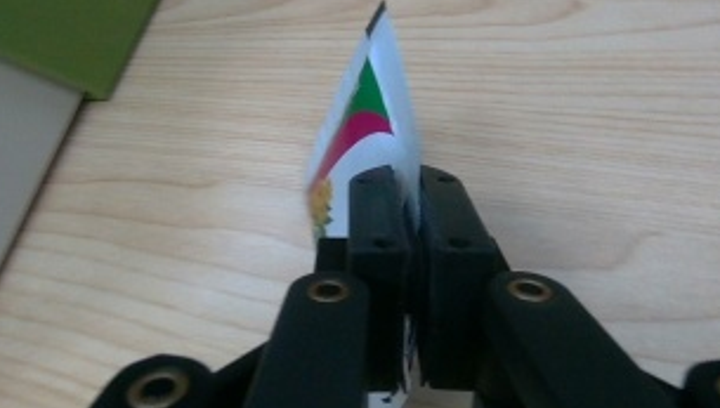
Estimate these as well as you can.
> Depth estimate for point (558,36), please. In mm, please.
188
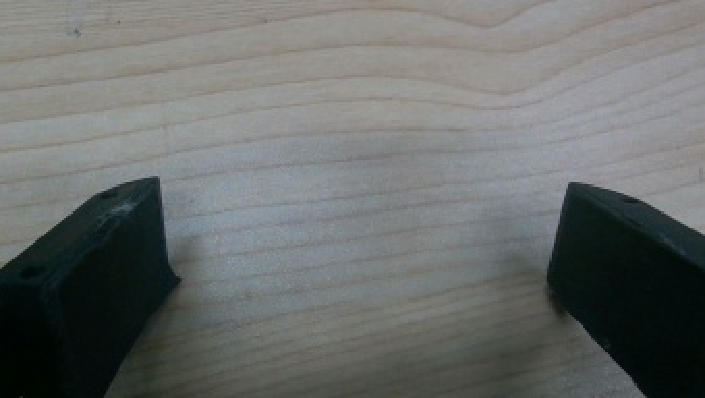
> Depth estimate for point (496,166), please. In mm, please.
116
